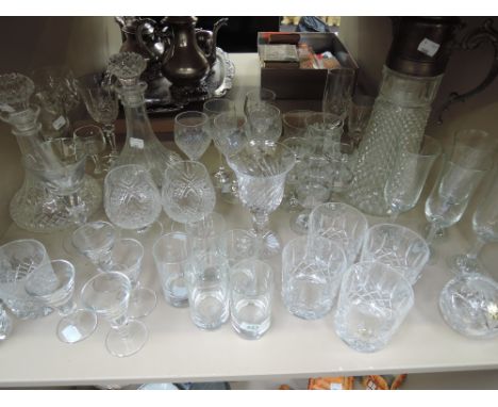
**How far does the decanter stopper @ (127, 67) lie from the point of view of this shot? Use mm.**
Approximately 877 millimeters

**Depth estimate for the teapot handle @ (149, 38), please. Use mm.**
Approximately 1184 millimeters

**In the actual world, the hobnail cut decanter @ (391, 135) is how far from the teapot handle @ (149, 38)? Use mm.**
Approximately 564 millimeters

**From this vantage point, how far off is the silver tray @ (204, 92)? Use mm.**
Approximately 1167 millimeters

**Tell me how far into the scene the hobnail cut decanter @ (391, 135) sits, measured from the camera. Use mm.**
Approximately 914 millimeters

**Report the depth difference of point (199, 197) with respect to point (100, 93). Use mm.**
Approximately -145 millimeters

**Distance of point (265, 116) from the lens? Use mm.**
Approximately 1017 millimeters

